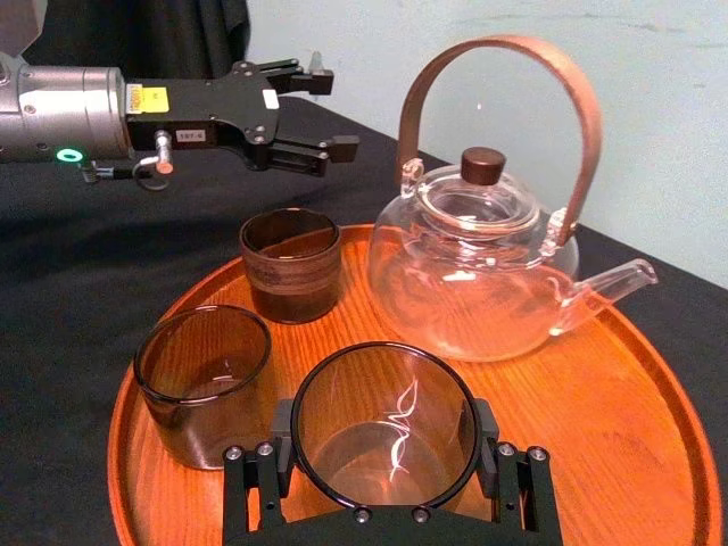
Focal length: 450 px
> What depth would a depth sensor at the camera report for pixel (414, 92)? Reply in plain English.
The estimated depth of pixel (414, 92) from the camera is 28.0 cm.
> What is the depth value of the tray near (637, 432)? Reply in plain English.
Seen from the camera, the tray near (637, 432) lies at a depth of 25.8 cm.
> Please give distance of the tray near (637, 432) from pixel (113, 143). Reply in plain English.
The tray near (637, 432) and pixel (113, 143) sit about 36.6 cm from each other.
